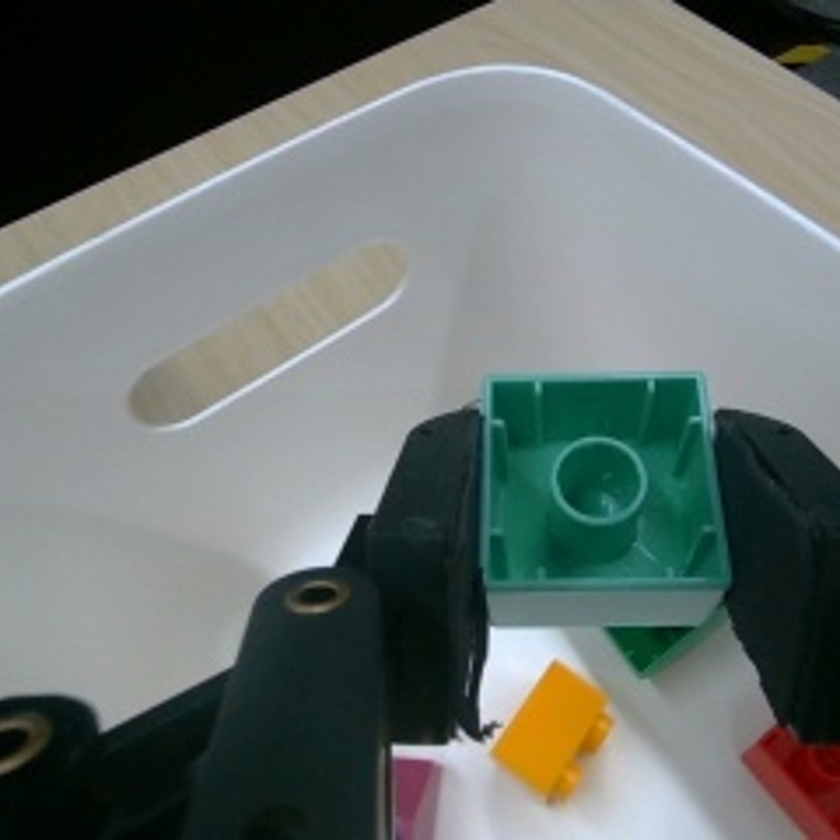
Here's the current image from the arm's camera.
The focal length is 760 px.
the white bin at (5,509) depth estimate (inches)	6.8
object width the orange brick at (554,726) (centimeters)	3.1
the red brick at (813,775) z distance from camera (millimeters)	205
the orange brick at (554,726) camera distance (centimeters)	21.1
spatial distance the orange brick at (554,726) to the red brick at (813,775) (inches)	2.8
